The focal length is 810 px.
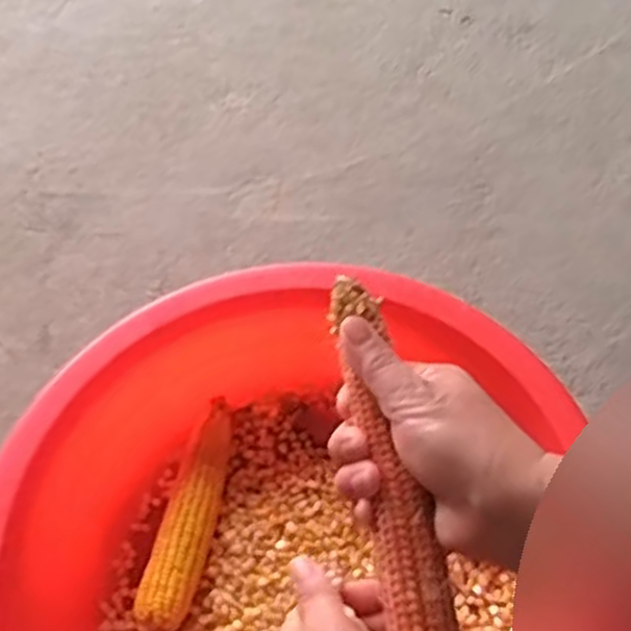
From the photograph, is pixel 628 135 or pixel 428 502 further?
pixel 628 135

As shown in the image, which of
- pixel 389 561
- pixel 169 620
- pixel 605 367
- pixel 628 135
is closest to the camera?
pixel 389 561

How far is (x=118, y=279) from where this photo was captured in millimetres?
973

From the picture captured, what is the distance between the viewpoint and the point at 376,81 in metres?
1.106

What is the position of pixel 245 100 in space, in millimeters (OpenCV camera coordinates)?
(-93, -288, 1103)

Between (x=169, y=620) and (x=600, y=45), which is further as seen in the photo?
(x=600, y=45)

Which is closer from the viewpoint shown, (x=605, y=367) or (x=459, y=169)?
(x=605, y=367)

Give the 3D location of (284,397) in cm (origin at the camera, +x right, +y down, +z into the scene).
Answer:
(-3.2, 8.7, 86.3)

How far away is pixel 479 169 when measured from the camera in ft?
3.348

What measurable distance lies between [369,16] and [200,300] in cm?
59.0

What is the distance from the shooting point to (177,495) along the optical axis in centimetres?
78.1

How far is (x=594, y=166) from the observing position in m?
1.003

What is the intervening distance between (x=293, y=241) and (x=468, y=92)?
1.068 feet

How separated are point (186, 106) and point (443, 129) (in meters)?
0.344

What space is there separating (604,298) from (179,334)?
18.52 inches

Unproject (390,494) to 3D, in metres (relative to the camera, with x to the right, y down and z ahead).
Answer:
(0.035, 0.084, 0.379)

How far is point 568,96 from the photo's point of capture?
1.057 meters

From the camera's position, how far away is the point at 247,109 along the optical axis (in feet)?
3.600

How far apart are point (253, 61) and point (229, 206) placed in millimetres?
245

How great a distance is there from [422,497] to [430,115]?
2.617 ft

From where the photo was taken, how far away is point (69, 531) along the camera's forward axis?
2.448ft

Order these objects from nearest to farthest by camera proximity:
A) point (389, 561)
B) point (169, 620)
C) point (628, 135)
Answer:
point (389, 561), point (169, 620), point (628, 135)

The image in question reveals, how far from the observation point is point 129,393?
0.776 m
